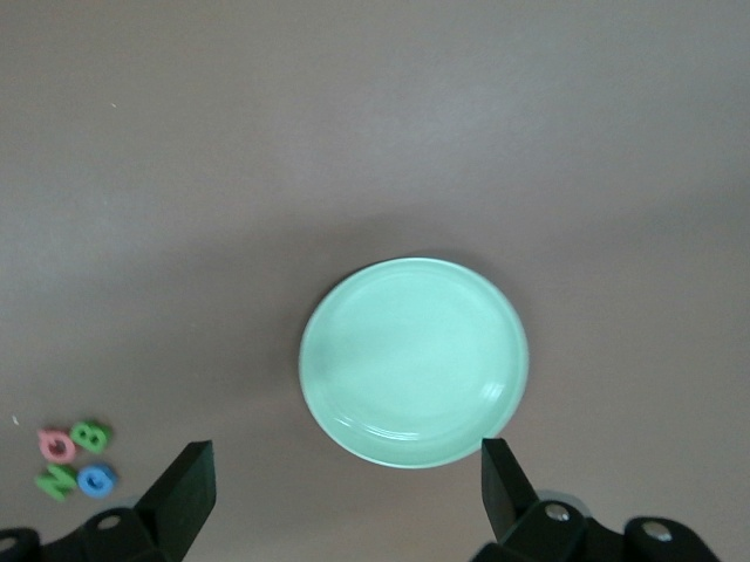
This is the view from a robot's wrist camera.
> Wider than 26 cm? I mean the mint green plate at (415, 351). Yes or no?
no
